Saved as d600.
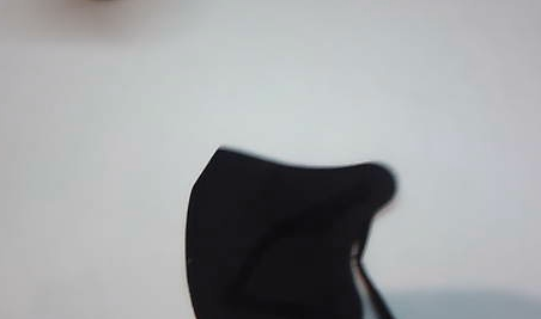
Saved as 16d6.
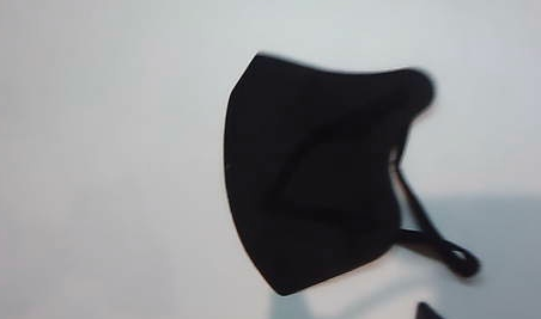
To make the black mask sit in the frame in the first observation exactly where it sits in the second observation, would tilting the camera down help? yes
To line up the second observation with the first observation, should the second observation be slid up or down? down
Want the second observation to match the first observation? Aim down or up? up
